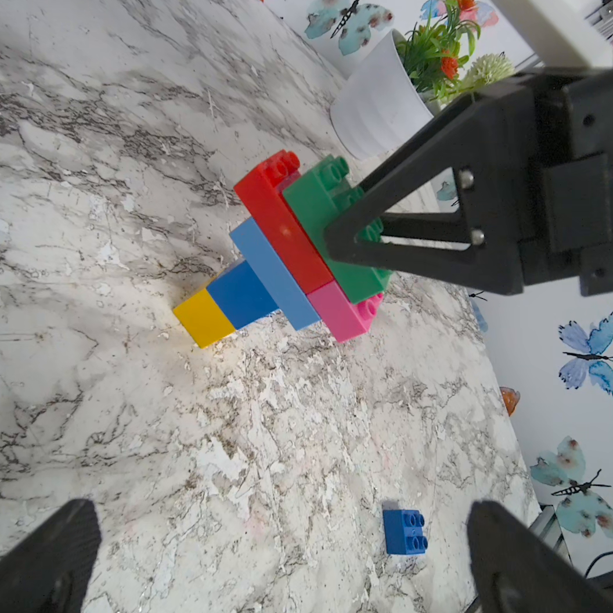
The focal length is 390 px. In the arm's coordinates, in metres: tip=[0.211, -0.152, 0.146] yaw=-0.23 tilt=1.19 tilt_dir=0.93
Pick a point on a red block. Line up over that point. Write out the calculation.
Red block: at (284, 253)
Going straight down, the gripper lands at: (67, 533)
Gap right in the picture ≈ 0.032 m
Gap up in the picture ≈ 0.106 m
Picture right, in the arm's axes = (cos(yaw), sin(yaw)) = (cos(-0.23), sin(-0.23)) = (0.974, -0.228)
Picture up, in the arm's axes = (-sin(yaw), cos(yaw)) = (0.228, 0.974)
Move = gap right × picture right + gap up × picture up = 0.032 × (0.974, -0.228) + 0.106 × (0.228, 0.974) = (0.055, 0.096) m
Target = tip + move = (0.211, -0.152) + (0.055, 0.096) = (0.266, -0.056) m
Length of the move = √(0.055² + 0.096²) = 0.111 m
Already lined up (within 0.02 m)? 0.111 ≥ 0.02, so no
